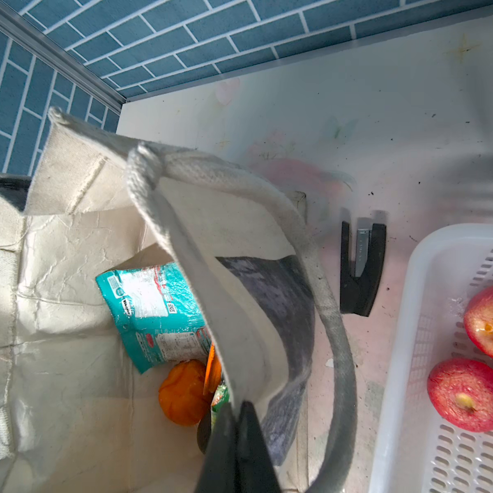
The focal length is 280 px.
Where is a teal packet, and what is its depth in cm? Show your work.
Location: (157, 311)
Opposite edges: (136, 268), (176, 360)
Apparent span = √((176 - 136)² + (360 - 268)²) = 100 px
True span ≈ 11.2 cm
Depth = focal length · true span / apparent span = 280 · 11.2 / 100 = 31.4 cm
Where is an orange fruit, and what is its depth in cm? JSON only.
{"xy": [182, 392], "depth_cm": 30.3}
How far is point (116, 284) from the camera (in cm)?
30.2
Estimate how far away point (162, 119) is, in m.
0.588
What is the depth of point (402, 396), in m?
0.213
